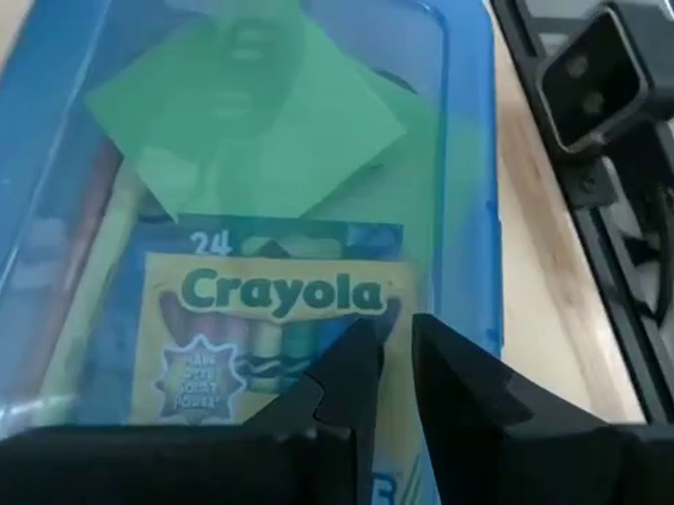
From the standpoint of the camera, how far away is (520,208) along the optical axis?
0.176 meters

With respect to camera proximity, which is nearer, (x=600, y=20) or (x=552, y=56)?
(x=600, y=20)

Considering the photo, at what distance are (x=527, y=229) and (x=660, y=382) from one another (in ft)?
0.239

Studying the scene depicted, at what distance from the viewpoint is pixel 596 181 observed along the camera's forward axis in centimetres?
18.5

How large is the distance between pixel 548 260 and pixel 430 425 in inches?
4.26

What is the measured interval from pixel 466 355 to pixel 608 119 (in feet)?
0.469

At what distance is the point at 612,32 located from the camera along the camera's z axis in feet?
0.541

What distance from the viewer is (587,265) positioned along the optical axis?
0.173 meters

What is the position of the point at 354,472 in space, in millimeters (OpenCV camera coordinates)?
(2, 30, 61)

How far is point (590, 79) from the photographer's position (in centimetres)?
17.8

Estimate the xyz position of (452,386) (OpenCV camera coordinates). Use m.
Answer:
(0.019, 0.022, 0.074)

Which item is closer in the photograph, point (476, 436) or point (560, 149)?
point (476, 436)

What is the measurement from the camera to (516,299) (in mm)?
163

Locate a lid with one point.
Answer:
(448, 303)

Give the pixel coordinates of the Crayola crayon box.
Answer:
(268, 337)

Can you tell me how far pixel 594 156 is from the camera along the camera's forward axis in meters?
0.187

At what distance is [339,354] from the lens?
0.270ft

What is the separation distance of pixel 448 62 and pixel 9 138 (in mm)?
153

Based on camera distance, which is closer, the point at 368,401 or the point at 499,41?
the point at 368,401
